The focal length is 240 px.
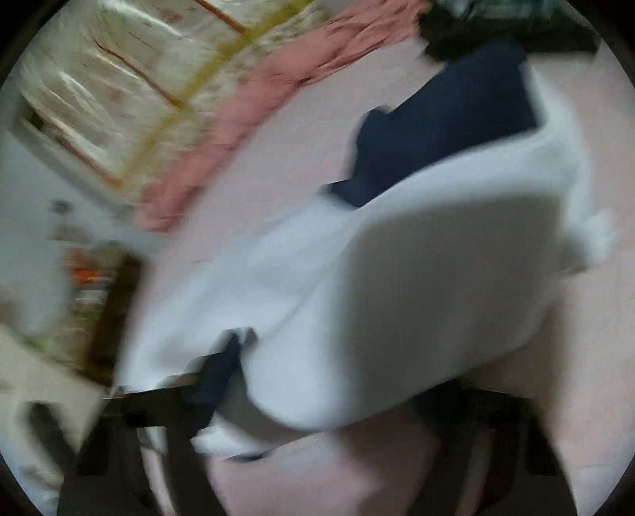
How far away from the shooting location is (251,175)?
1.707ft

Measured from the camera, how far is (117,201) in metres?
1.254

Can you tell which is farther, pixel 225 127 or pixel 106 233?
pixel 106 233

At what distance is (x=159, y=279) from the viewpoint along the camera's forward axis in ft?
2.378

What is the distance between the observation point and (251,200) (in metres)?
0.424

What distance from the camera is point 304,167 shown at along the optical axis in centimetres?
34.4

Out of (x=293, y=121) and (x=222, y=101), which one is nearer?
(x=293, y=121)

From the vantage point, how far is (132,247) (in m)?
1.390

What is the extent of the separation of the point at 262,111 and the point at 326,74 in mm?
304

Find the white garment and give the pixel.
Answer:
(397, 286)

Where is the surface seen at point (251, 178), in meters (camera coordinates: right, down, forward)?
(-0.143, -0.200, 0.504)

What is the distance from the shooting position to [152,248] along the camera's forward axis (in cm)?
144.0

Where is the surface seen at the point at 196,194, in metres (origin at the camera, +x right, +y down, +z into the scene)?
(-0.521, -0.321, 0.943)

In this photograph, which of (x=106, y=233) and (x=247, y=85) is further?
(x=106, y=233)

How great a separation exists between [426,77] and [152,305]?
2.899 ft

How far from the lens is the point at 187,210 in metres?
0.971

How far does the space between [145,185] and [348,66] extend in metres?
1.141

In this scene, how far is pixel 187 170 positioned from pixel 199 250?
625 millimetres
